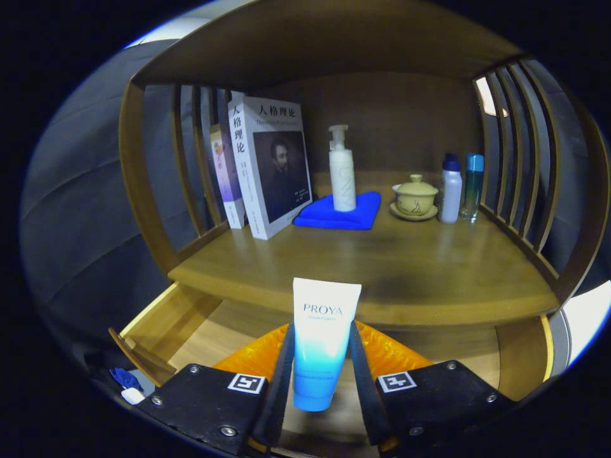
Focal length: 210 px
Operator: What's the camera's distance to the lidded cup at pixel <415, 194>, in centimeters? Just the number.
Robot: 29.8
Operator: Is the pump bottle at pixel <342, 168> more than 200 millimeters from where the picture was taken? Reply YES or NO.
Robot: YES.
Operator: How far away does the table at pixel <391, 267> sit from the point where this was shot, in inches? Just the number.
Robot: 8.8
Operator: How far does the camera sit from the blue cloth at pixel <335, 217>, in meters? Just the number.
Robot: 0.348
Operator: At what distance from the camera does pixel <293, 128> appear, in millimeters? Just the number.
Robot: 357
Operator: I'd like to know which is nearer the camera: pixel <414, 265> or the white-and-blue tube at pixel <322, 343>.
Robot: white-and-blue tube at pixel <322, 343>
